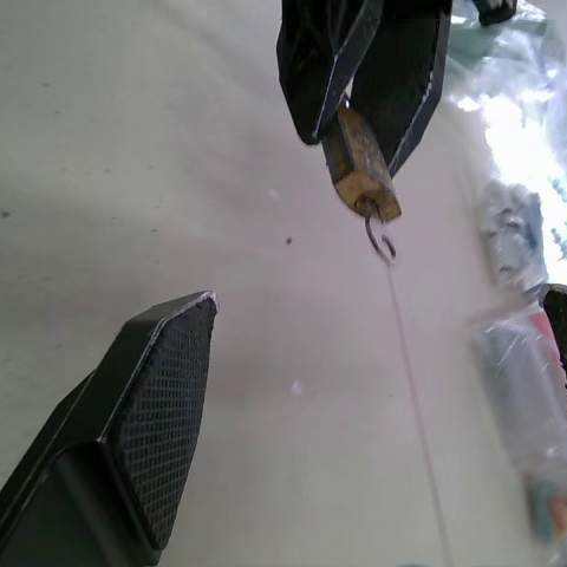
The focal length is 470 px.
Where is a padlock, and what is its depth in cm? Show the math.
Pixel: (358, 160)
Opposite edges: (335, 116), (379, 220)
Apparent span = √((379 - 335)² + (220 - 116)²) = 113 px
True span ≈ 2.8 cm
Depth = focal length × true span / apparent span = 470 × 2.8 / 113 = 11.6 cm
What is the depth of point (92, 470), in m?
0.057
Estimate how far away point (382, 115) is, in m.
0.129
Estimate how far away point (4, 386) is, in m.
0.118
